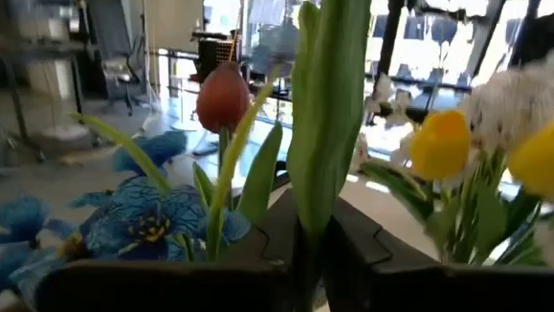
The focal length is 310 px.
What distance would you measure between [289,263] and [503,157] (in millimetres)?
184

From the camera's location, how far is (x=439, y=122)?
0.18 m

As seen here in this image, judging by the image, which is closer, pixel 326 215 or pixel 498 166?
pixel 326 215

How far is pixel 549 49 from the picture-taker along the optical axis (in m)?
0.51

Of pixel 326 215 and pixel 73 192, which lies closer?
pixel 326 215

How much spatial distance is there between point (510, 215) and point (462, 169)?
6.2 centimetres

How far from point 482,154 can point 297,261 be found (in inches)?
6.63

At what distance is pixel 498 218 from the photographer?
210 millimetres

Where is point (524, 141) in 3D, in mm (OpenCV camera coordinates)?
(140, -8, 175)

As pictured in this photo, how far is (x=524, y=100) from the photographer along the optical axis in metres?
0.18

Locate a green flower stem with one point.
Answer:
(321,122)

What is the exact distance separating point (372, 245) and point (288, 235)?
0.061ft

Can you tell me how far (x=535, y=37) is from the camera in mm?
545

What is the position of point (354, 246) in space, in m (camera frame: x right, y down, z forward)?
(0.017, 0.019, 0.067)

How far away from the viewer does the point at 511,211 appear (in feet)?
0.69

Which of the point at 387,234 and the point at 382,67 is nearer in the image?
the point at 387,234

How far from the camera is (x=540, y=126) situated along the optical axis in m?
0.17

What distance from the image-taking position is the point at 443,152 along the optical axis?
0.18m
